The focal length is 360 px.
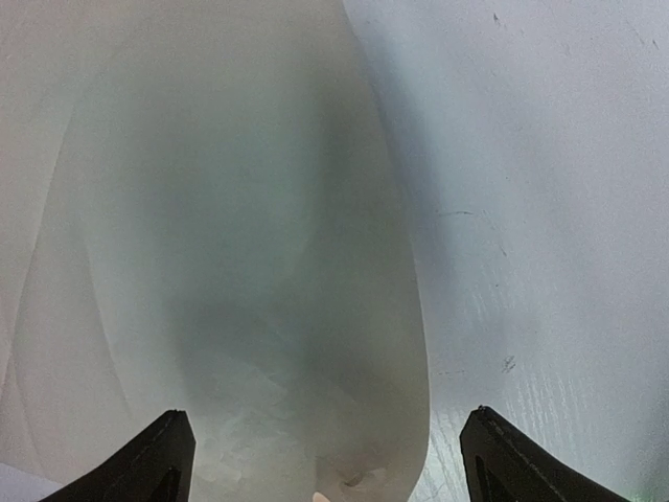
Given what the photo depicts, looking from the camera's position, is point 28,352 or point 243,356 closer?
point 243,356

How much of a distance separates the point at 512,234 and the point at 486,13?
0.10 meters

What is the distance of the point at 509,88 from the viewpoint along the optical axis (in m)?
0.12

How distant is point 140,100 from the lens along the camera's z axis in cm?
15.6

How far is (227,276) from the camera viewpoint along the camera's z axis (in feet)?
0.48

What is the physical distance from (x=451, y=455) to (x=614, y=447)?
0.272 ft

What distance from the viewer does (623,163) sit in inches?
4.53

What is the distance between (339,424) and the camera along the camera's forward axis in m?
0.14

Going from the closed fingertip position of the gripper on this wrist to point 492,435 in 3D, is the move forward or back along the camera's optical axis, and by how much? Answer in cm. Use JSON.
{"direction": "back", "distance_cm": 1.9}

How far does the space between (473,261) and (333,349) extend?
0.06 metres

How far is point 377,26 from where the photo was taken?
135mm

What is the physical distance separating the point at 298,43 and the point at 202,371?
0.15 metres

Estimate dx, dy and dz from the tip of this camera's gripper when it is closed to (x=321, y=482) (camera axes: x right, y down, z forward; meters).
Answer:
(-0.005, 0.051, 0.043)

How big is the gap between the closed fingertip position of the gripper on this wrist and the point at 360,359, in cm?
4.4

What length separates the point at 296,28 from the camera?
0.14m

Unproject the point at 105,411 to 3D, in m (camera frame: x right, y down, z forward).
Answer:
(-0.122, 0.088, 0.159)

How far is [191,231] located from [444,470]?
0.15 metres

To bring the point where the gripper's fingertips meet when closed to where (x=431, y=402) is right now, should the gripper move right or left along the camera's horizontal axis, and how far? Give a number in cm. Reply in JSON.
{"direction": "right", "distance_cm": 3.9}

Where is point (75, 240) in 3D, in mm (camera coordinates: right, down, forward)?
(-136, -6, 163)

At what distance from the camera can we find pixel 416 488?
129 millimetres

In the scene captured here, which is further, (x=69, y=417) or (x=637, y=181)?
(x=69, y=417)

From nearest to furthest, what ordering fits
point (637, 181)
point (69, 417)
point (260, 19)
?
point (637, 181) < point (260, 19) < point (69, 417)

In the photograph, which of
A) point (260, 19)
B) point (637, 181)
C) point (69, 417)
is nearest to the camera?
point (637, 181)

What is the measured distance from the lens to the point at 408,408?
0.431 ft

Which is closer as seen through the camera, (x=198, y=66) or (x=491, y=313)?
(x=491, y=313)

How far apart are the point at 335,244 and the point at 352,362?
4.6 cm

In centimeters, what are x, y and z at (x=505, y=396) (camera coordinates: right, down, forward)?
(7.1, 5.8, 12.4)
